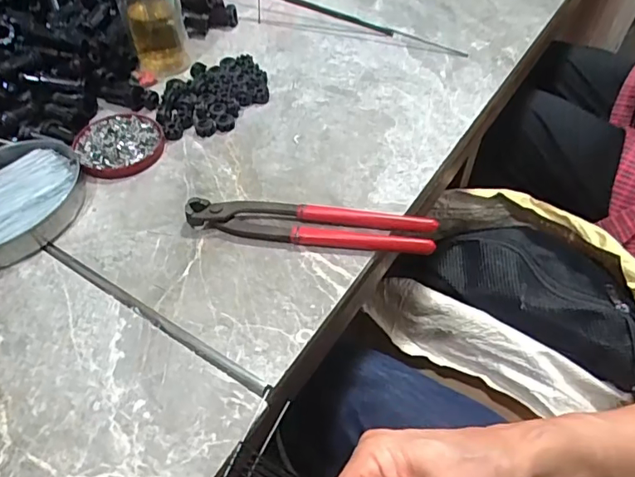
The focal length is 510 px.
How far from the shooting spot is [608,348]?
0.554 m

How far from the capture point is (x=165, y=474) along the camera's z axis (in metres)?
0.300

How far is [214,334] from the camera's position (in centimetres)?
36.0

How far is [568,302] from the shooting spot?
0.564 m

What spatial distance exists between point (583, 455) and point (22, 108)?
55.7cm

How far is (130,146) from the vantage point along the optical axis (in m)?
0.481

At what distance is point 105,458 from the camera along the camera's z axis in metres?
0.307

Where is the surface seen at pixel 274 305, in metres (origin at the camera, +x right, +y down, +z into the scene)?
(-0.032, 0.050, 0.378)

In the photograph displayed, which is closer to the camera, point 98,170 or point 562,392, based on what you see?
point 98,170

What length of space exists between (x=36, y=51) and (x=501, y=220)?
1.912 ft

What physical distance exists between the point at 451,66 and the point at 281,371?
0.400 metres

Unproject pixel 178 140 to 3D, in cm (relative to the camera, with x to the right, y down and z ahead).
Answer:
(-13.6, -9.5, 49.4)

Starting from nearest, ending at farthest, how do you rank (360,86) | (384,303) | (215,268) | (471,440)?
(471,440) < (215,268) < (360,86) < (384,303)

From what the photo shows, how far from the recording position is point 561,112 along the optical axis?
72.5 centimetres

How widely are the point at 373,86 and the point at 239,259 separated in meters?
0.262

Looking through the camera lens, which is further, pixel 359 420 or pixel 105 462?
pixel 359 420

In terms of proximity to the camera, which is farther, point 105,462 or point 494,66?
point 494,66

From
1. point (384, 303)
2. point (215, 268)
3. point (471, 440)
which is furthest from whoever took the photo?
point (384, 303)

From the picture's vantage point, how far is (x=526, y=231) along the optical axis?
0.652m

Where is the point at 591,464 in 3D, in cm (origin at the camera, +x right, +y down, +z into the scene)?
(15.6, 12.8, 28.8)

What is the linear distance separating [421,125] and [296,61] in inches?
6.97

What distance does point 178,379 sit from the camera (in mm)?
339

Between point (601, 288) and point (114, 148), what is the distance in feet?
1.784
